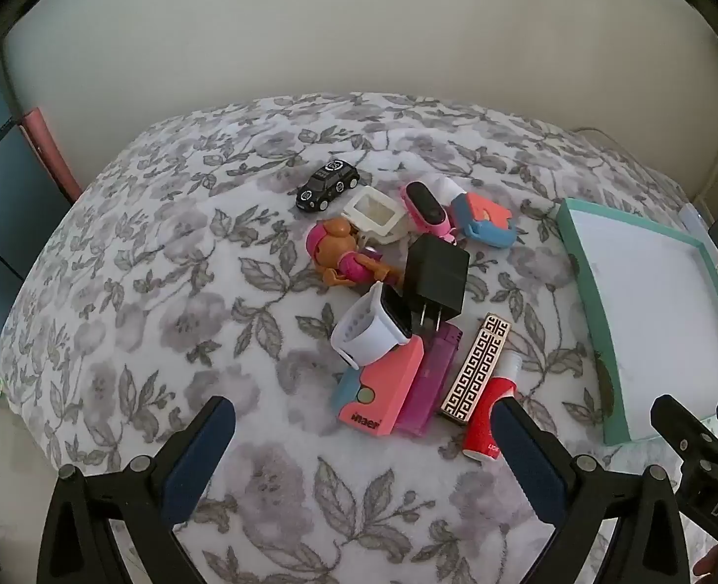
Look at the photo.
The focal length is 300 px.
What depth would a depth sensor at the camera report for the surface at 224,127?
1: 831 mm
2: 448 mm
2
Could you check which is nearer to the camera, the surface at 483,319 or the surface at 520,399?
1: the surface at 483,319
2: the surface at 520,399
2
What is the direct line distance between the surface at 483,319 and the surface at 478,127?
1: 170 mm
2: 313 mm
2
